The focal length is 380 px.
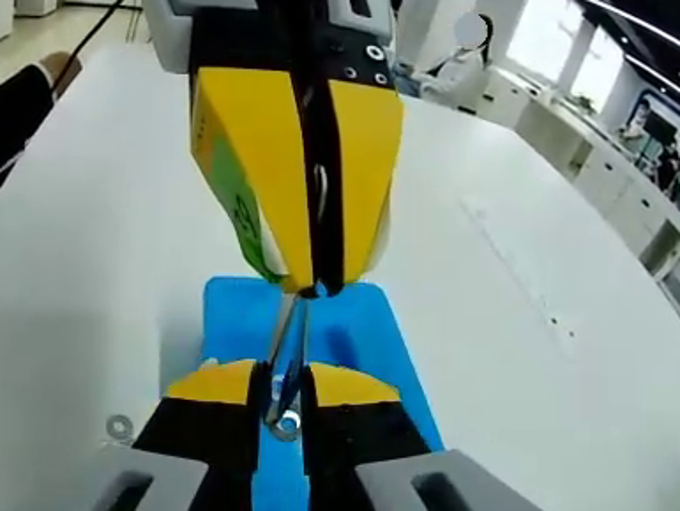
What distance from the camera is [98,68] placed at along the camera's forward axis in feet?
1.492

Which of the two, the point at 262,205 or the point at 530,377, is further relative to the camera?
the point at 530,377

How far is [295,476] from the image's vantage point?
0.195 m

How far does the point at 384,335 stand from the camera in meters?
0.248

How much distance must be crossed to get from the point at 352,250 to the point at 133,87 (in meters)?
0.531

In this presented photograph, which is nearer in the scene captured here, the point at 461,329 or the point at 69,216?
the point at 69,216

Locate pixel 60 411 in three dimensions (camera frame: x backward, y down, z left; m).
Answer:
(-0.159, 0.100, 0.154)

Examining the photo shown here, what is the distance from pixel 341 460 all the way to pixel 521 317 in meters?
0.385

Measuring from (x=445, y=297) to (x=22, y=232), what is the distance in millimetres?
393

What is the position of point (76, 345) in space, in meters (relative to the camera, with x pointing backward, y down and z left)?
(-0.191, 0.065, 0.163)

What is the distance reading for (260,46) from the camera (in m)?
0.078

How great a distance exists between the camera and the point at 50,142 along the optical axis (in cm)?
30.0

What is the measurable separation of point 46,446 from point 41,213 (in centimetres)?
20.1

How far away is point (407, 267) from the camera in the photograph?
0.381 m

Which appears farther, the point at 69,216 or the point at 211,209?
the point at 211,209

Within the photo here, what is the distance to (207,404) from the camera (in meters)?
0.080

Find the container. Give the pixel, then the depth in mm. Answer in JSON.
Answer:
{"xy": [362, 336], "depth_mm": 267}

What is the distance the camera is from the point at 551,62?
14.083ft
